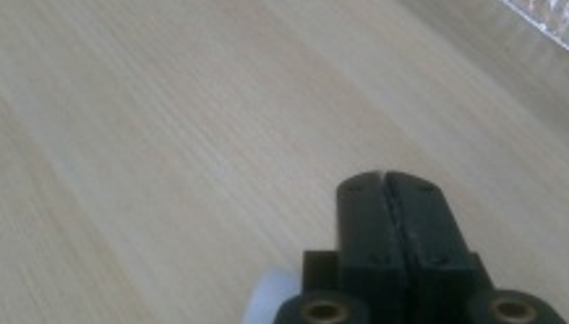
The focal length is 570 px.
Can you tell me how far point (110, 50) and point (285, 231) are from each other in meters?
0.08

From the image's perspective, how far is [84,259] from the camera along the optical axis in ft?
0.47

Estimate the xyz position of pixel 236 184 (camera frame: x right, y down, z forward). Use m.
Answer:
(-0.012, 0.006, 0.152)

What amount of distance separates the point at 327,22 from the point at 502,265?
0.09 m

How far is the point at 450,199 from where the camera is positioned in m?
0.15

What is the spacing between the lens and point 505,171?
0.491 feet

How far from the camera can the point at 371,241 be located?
0.273ft

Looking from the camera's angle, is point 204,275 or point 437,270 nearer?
point 437,270

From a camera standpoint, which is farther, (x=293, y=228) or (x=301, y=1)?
(x=301, y=1)

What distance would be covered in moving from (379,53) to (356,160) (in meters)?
0.04

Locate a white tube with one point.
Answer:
(264,312)

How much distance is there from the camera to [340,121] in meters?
0.16

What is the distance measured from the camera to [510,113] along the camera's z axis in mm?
159

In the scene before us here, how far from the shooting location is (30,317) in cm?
13.8

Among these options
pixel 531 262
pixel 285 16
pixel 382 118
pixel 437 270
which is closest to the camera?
pixel 437 270

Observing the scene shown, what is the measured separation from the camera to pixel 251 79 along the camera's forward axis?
0.556 feet

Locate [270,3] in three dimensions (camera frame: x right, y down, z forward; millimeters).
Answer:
(-4, -50, 184)

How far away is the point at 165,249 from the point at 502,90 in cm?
10.5
